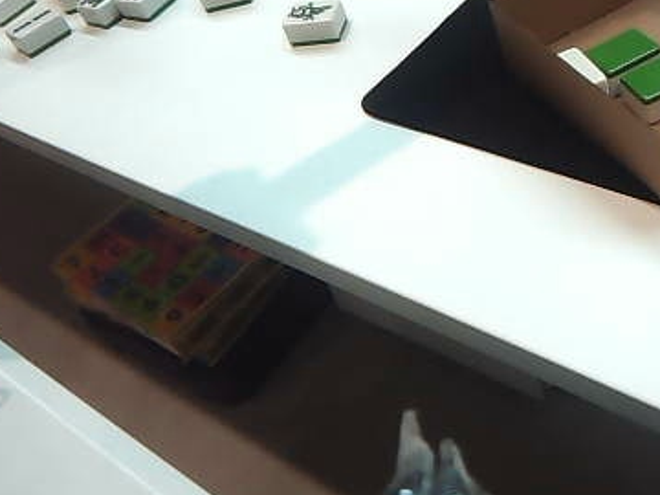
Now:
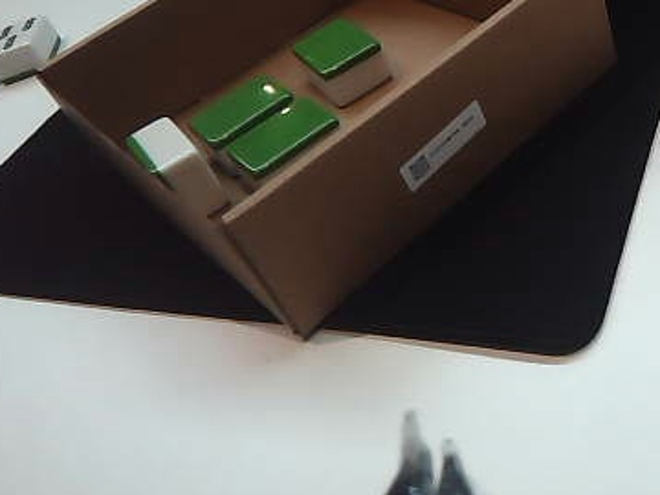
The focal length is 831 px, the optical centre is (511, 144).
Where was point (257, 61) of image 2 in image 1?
[613, 10]
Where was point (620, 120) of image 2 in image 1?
out of view
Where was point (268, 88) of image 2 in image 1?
[641, 39]
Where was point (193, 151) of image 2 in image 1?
[603, 76]
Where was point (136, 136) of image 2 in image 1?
[562, 57]
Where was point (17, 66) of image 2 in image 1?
out of view
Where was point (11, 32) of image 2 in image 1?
out of view
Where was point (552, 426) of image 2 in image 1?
out of view
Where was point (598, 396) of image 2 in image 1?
out of view
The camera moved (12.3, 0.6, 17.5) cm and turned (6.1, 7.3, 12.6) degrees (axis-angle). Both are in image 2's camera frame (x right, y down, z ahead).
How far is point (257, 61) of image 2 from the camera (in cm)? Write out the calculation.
In image 1: (613, 10)
Lens distortion: small
Corrected for the turn = (613, 10) rotated by (-6.1, -7.3, -12.6) degrees = (485, 92)
Disparity in x = 485 - 257 = 228 px
Pixels from centre = 485 - 511 = -26 px
Depth = (focal length · move right - pixels from centre · move ahead) / disparity = (831 · 12.3 - (-26) · 17.5) / 228 = (10221.3 - (-455)) / 228 = 10676.3 / 228 = 46.8 cm
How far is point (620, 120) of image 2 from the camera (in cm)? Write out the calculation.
In image 1: out of view, so can't triangulate
Estimated depth ≈ 35.5 cm
